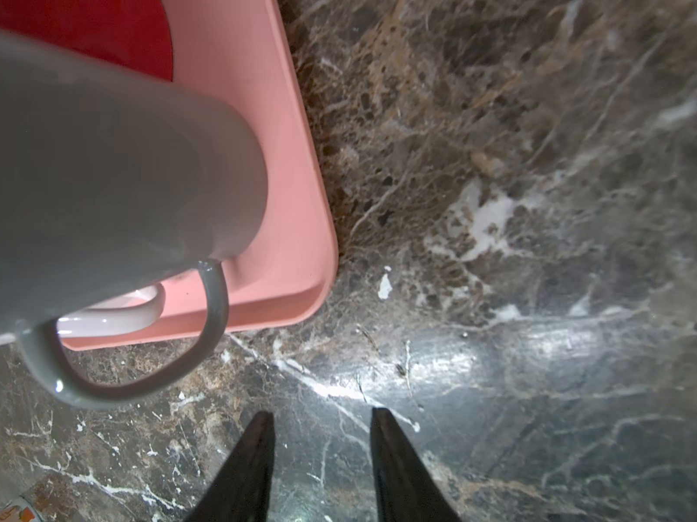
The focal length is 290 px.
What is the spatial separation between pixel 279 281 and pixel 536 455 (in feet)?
0.44

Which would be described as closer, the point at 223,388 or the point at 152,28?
the point at 152,28

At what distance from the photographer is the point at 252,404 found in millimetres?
180

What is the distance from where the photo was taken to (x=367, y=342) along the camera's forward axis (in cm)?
14.4

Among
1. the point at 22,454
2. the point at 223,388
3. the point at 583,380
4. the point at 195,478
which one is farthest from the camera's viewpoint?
the point at 22,454

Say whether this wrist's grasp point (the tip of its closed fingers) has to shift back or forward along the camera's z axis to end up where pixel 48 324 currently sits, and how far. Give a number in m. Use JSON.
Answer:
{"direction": "back", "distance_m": 0.017}

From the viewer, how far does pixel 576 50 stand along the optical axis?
0.10 m

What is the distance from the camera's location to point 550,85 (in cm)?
10.0

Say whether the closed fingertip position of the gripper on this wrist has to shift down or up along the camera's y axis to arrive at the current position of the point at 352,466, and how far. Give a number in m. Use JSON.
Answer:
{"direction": "down", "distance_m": 0.058}

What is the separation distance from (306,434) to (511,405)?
0.356 feet

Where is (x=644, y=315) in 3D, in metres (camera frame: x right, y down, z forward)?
(0.098, 0.017, 0.107)

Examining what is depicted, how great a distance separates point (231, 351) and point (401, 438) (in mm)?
130

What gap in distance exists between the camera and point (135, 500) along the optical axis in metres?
0.27

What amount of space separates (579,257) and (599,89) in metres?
0.05

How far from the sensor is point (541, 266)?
0.11m

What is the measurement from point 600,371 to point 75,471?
47.3 centimetres

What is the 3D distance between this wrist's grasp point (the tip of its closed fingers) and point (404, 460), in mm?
32

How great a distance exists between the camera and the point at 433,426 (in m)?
0.14

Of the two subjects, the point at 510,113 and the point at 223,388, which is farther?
the point at 223,388

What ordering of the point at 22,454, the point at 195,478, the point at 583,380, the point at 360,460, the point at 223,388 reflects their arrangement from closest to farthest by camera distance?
1. the point at 583,380
2. the point at 360,460
3. the point at 223,388
4. the point at 195,478
5. the point at 22,454

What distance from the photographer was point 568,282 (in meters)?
0.11

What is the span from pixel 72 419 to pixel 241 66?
14.25 inches

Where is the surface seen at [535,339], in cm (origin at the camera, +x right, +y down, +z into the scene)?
(7.1, 2.8, 12.0)

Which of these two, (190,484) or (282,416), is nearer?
(282,416)

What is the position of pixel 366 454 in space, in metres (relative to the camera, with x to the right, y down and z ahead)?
(0.009, 0.098, 0.160)

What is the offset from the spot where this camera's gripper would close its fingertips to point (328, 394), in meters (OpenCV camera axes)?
(-0.002, 0.018, 0.064)

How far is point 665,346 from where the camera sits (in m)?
0.11
